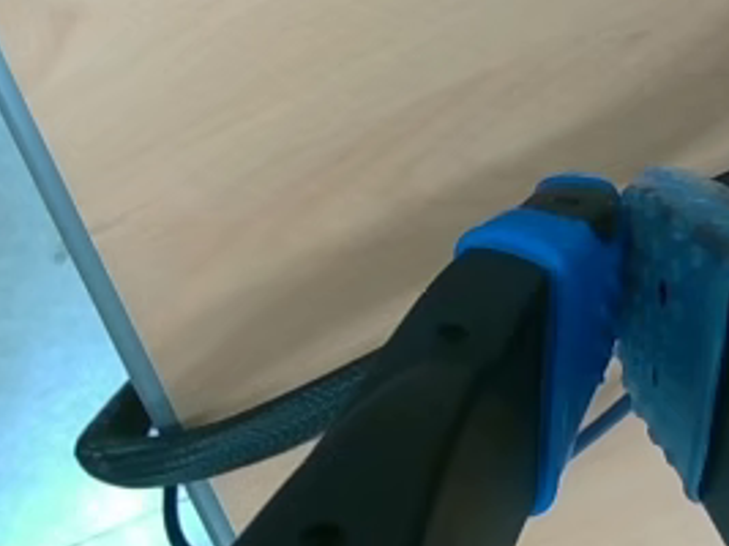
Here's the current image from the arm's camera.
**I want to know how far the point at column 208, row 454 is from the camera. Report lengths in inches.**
12.5 in.

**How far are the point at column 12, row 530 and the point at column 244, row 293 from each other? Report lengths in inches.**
My estimate is 33.7 in.

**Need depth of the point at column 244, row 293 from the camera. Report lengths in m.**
The depth is 0.322 m.

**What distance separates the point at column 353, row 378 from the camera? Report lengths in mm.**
Somewhere near 302 mm.

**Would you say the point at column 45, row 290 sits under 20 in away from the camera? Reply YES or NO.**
NO

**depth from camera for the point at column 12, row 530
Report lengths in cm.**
I'd estimate 109.1 cm.

